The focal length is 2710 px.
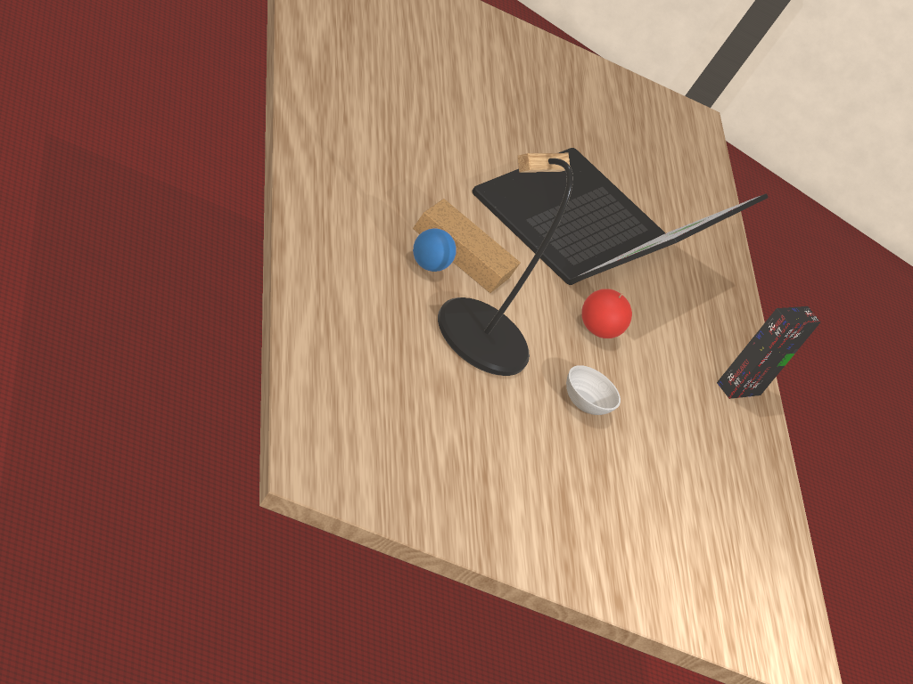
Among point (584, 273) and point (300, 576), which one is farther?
point (300, 576)

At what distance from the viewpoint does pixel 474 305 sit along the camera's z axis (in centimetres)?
415.6

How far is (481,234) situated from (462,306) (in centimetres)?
18.8

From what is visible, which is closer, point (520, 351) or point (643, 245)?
point (520, 351)

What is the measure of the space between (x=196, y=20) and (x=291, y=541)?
1.603m

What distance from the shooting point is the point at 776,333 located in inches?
169.71

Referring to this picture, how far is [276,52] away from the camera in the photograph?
4432mm

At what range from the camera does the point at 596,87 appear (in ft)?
16.178

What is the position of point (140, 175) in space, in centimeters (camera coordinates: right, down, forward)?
(-64.4, -33.9, 552.3)

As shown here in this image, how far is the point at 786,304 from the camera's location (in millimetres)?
6556

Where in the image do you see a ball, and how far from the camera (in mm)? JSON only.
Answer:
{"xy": [434, 249], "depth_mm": 4147}

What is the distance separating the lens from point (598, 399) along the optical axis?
4167 mm

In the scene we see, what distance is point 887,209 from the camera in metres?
6.999

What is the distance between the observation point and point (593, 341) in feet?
14.090

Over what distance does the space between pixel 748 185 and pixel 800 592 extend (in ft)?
9.621

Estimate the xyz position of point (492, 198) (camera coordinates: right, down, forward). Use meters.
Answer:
(0.059, -0.235, 4.429)

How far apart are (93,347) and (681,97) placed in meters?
1.195
